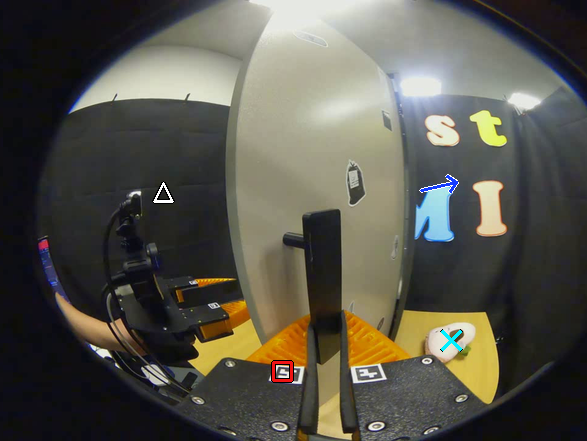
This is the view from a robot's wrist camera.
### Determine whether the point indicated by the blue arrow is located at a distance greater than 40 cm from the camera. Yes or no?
yes

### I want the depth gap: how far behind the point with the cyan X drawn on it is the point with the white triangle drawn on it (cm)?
85.9 cm

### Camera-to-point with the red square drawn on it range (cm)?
6.4 cm

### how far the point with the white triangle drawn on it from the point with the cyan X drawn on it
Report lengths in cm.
177.5 cm

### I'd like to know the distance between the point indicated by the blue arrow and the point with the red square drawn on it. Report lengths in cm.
106.9 cm

